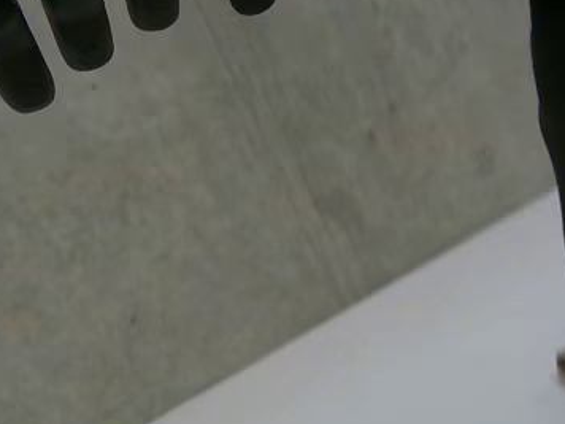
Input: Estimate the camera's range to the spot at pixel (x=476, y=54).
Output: 70.6 centimetres
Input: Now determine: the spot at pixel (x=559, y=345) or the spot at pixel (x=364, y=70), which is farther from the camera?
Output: the spot at pixel (x=364, y=70)
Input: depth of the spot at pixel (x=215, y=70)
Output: 63.2 centimetres
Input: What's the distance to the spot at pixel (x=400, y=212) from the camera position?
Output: 68.5 centimetres
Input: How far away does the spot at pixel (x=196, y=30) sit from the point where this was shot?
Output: 62.6 centimetres
